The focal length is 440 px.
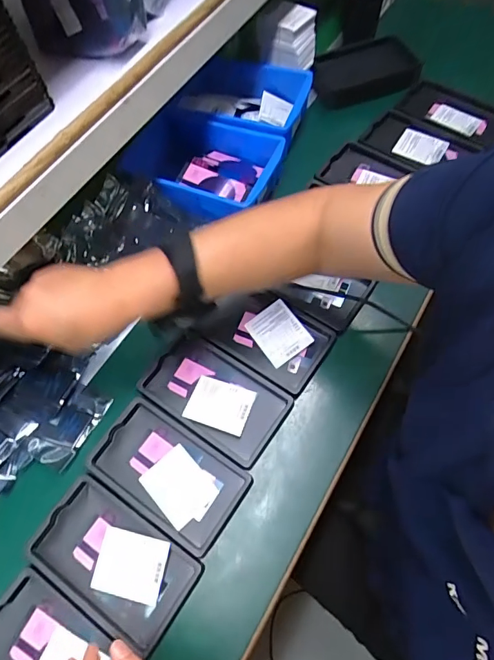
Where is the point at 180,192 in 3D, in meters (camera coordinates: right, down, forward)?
(-0.086, -0.178, 0.573)

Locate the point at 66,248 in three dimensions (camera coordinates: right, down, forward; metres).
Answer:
(-0.231, -0.103, 0.567)

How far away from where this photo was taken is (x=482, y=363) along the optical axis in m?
0.272

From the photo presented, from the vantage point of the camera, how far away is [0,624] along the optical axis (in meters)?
0.417

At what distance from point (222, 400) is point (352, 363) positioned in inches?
6.36

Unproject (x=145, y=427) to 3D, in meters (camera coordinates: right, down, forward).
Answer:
(-0.113, 0.109, 0.495)

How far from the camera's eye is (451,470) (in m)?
0.285

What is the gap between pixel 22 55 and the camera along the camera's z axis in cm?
36.4

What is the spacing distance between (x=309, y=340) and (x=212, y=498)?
20.7 centimetres

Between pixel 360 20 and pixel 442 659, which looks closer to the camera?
pixel 442 659

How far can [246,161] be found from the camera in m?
0.636

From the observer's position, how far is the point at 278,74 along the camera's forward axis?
26.01 inches

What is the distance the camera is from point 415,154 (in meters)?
0.653

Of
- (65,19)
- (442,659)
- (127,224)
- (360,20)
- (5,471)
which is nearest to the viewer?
(442,659)

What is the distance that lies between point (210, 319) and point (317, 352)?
0.446ft

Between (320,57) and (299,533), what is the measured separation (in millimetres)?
689

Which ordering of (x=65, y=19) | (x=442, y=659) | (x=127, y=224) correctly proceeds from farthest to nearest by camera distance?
(x=127, y=224), (x=65, y=19), (x=442, y=659)

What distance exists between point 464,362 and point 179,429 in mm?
307

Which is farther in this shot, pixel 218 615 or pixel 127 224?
pixel 127 224

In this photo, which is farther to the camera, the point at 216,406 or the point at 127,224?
the point at 127,224

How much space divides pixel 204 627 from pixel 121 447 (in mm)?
191

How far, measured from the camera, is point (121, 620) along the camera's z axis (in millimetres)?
416

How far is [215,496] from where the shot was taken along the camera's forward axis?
46.0cm
